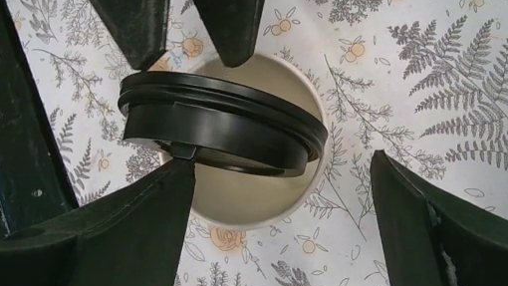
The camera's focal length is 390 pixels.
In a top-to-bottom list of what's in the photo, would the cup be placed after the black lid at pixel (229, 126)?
yes
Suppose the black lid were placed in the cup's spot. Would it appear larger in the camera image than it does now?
no
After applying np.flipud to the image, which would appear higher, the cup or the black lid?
the cup
